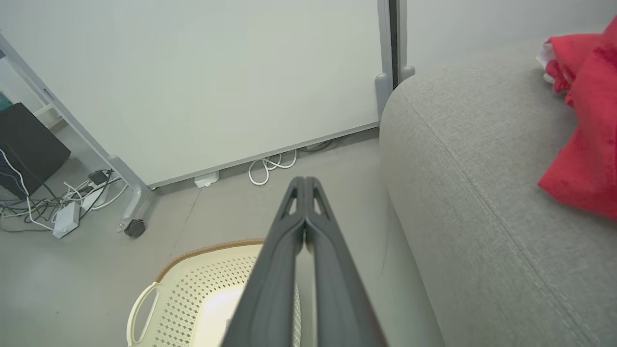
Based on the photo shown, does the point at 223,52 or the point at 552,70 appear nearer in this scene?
the point at 552,70

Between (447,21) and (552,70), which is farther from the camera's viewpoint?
(447,21)

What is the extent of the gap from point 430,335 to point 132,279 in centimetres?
80.7

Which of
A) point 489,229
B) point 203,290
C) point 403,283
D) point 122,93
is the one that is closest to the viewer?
point 489,229

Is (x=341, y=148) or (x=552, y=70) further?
(x=341, y=148)

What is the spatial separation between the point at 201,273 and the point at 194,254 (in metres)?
0.07

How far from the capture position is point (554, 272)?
0.512 ft

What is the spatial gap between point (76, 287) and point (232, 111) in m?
0.77

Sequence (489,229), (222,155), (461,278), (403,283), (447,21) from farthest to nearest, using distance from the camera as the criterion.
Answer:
(222,155), (447,21), (403,283), (461,278), (489,229)

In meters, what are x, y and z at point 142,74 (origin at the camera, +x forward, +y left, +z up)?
(0.655, 0.463, 0.276)

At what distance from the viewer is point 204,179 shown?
93.3 centimetres

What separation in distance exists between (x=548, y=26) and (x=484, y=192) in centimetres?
80.2

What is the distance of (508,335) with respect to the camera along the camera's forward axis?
171 millimetres

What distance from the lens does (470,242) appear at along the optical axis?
0.719 ft

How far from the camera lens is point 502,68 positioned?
0.32m

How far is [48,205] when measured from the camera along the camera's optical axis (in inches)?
47.07

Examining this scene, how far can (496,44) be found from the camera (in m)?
0.66

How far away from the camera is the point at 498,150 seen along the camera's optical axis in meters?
0.23

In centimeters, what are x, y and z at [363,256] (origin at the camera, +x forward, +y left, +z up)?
(56.2, -13.7, -20.2)

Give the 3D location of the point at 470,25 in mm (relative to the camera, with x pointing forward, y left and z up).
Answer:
(626, -457, 407)

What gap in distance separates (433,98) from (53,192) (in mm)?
2023

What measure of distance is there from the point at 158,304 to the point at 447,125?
599 millimetres

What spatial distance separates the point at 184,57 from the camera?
0.64m
